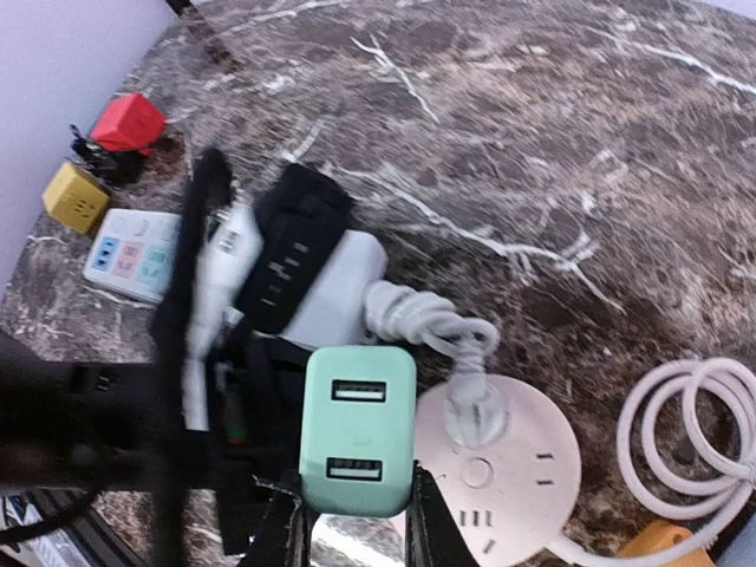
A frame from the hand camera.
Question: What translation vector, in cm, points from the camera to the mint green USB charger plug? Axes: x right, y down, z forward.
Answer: (-0.2, 2.9, 8.5)

